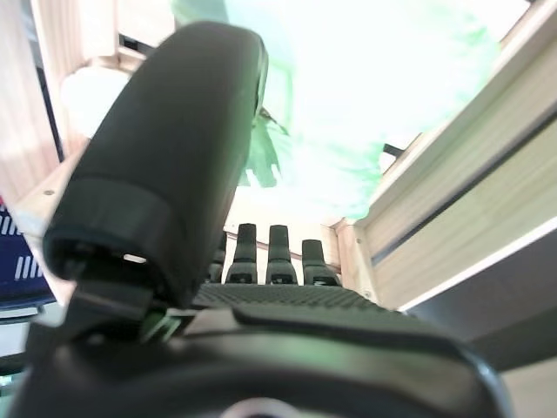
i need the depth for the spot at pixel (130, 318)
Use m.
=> 0.052 meters.
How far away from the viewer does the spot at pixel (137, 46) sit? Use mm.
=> 246 millimeters.
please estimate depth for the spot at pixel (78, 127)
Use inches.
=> 10.3 inches.
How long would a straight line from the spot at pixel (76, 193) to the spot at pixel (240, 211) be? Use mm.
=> 305 millimeters.
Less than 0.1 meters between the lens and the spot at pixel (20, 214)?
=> No.
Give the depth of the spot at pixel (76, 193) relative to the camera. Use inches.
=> 2.0 inches.
